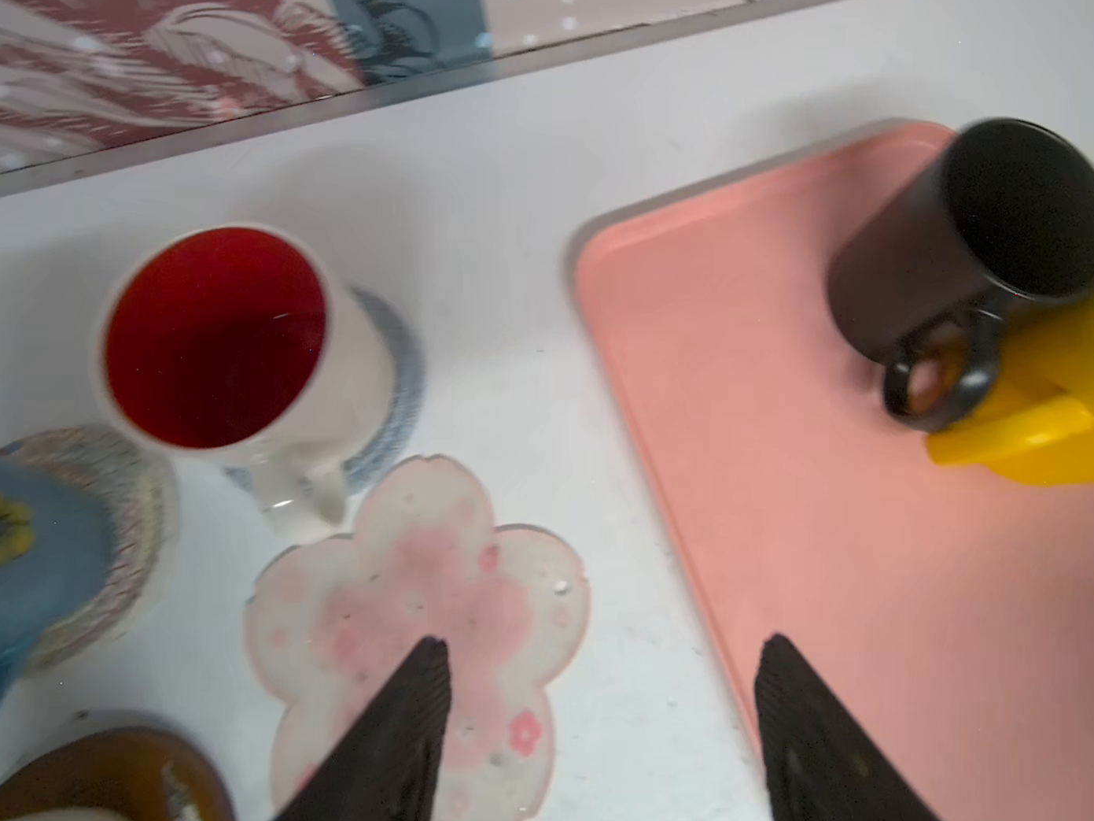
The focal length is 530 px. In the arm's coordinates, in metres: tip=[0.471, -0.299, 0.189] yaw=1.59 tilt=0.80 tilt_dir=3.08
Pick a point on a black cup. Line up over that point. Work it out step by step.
Black cup: pixel (966, 281)
Going straight down, the gripper lands at: (566, 594)
Gap right in the image ≈ 0.160 m
Gap up in the image ≈ 0.114 m
Image right, in the arm's axes = (cos(yaw), sin(yaw)) = (cos(1.59), sin(1.59)) = (-0.019, 1.000)
Image up, in the arm's axes = (-sin(yaw), cos(yaw)) = (-1.000, -0.019)
Move = gap right * image right + gap up * image up = 0.160 * (-0.019, 1.000) + 0.114 * (-1.000, -0.019) = (-0.117, 0.158) m
Goal = tip + move = (0.471, -0.299) + (-0.117, 0.158) = (0.354, -0.141) m
Length of the move = sqrt((-0.117)^2 + 0.158^2) = 0.197 m
Already lined up (within 0.02 m)? 0.197 >= 0.02, so no
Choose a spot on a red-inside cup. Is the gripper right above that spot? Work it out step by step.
Red-inside cup: pixel (170, 337)
Going straight down, the gripper lands at: (566, 594)
Gap right in the image ≈ -0.164 m
Gap up in the image ≈ 0.097 m
Image right, in the arm's axes = (cos(yaw), sin(yaw)) = (cos(1.59), sin(1.59)) = (-0.019, 1.000)
Image up, in the arm's axes = (-sin(yaw), cos(yaw)) = (-1.000, -0.019)
Move = gap right * image right + gap up * image up = -0.164 * (-0.019, 1.000) + 0.097 * (-1.000, -0.019) = (-0.094, -0.166) m
Goal = tip + move = (0.471, -0.299) + (-0.094, -0.166) = (0.377, -0.465) m
Length of the move = sqrt((-0.094)^2 + (-0.166)^2) = 0.191 m
Lined up (within 0.02 m)? 0.191 >= 0.02, so no
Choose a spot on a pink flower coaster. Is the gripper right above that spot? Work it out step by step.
Pink flower coaster: pixel (447, 576)
Going straight down, the gripper lands at: (566, 594)
Gap right in the image ≈ -0.056 m
Gap up in the image ≈ 0.008 m
Image right, in the arm's axes = (cos(yaw), sin(yaw)) = (cos(1.59), sin(1.59)) = (-0.019, 1.000)
Image up, in the arm's axes = (-sin(yaw), cos(yaw)) = (-1.000, -0.019)
Move = gap right * image right + gap up * image up = -0.056 * (-0.019, 1.000) + 0.008 * (-1.000, -0.019) = (-0.007, -0.056) m
Goal = tip + move = (0.471, -0.299) + (-0.007, -0.056) = (0.464, -0.355) m
Length of the move = sqrt((-0.007)^2 + (-0.056)^2) = 0.056 m
Lined up (within 0.02 m)? 0.056 >= 0.02, so no
